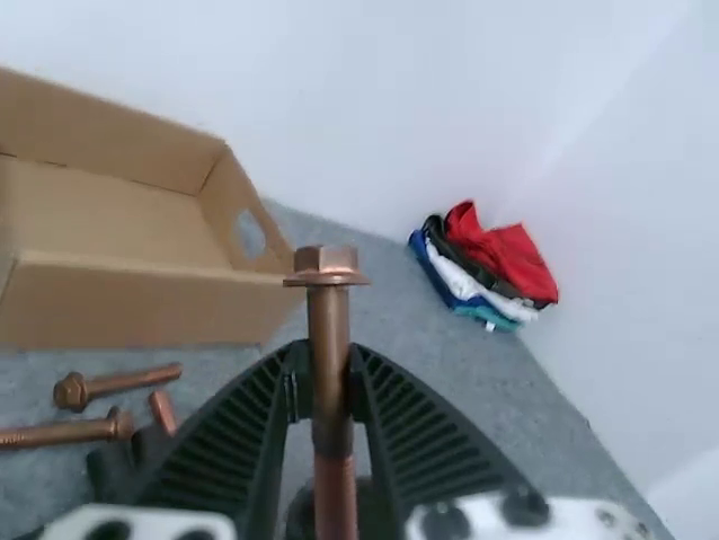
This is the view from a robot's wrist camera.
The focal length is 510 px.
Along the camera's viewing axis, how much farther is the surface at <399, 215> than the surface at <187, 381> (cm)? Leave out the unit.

38.6

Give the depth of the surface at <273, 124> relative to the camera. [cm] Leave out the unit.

52.9

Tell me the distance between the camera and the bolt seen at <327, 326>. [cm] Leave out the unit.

11.8

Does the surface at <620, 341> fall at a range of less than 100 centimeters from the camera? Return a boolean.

true

